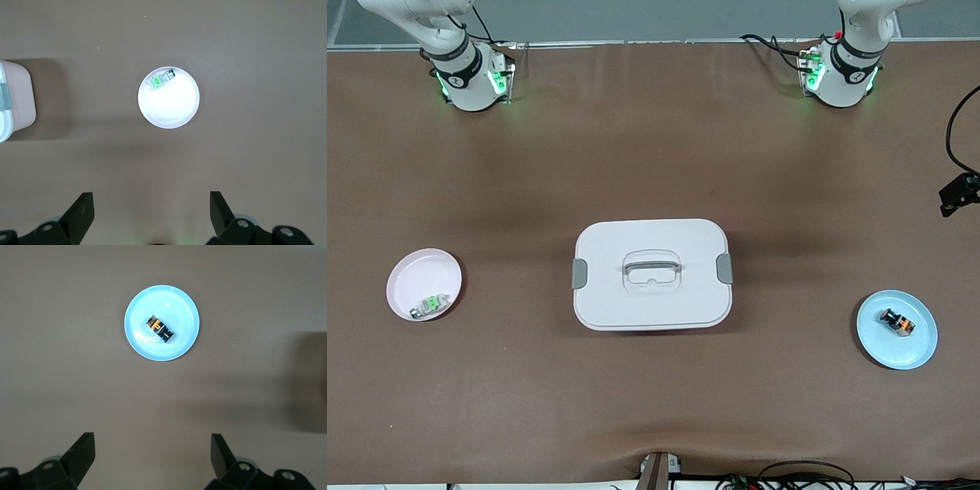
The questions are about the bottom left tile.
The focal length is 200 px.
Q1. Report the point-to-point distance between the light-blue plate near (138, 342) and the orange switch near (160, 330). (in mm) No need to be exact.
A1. Roughly 72mm

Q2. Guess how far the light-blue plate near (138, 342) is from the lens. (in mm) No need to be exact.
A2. Roughly 508mm

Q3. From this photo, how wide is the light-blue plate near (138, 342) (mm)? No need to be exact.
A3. Roughly 187mm

